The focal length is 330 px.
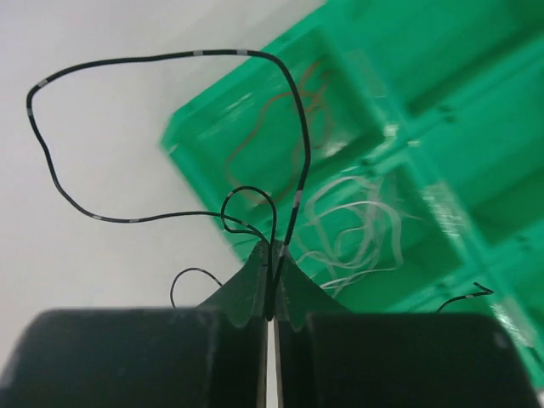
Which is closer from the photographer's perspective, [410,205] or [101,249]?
[410,205]

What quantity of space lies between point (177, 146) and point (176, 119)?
0.04 metres

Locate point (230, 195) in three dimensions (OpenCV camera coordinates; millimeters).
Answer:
(-42, -13, 328)

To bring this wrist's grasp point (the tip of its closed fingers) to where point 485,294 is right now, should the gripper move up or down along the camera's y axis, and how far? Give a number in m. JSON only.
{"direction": "down", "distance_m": 0.053}

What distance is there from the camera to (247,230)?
1.036 feet

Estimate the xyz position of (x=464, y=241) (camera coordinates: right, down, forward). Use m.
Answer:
(0.153, 0.027, 0.263)

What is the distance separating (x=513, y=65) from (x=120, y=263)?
1.346ft

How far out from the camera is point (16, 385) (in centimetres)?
2.9

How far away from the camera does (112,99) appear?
1.107ft

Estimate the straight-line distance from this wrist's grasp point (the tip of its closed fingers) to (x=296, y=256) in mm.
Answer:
209

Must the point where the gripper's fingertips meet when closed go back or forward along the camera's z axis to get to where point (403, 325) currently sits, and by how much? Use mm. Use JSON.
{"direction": "back", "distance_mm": 117}

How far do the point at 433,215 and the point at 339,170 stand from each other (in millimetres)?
84

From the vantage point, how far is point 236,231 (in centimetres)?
31.4

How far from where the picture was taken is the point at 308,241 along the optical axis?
13.78 inches

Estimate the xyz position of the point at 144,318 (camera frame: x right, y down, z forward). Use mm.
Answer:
(-13, 11, 33)

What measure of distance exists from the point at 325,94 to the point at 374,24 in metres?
0.08

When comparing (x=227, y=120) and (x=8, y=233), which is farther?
(x=8, y=233)

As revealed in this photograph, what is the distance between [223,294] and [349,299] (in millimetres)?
265

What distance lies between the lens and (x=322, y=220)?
345mm

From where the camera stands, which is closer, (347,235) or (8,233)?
(347,235)

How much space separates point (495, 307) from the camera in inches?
10.74

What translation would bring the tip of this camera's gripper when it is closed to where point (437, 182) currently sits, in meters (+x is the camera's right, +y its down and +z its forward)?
(0.129, -0.038, 0.107)

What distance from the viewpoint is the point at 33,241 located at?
374 mm

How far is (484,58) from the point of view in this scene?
307mm

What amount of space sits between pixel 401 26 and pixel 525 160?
178 mm
